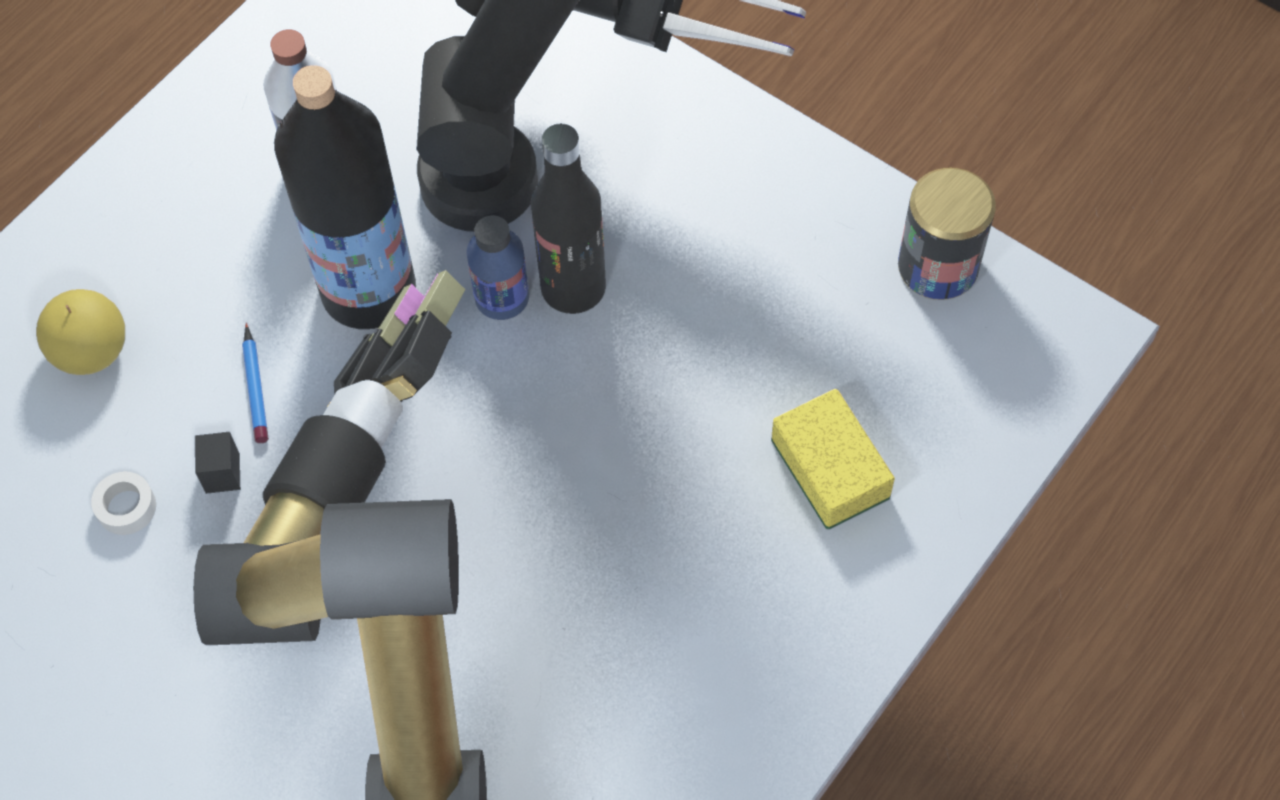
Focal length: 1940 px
[request] Depth of the block at column 217, row 462 from the viewer (metres)?
[reply] 1.65 m
[request] For the can at column 945, row 233 and point column 244, row 551, which is farther from the camera?
[reply] the can at column 945, row 233
[request] camera to the marker at column 254, row 388 distance pls
(in metres)
[reply] 1.71 m
[request] What's the camera's distance to point column 1147, row 164 (metres)?
[reply] 2.60 m
[request] Estimate the distance that separates the can at column 945, row 233 and the marker at column 254, row 388. (in metres)
[reply] 0.62 m
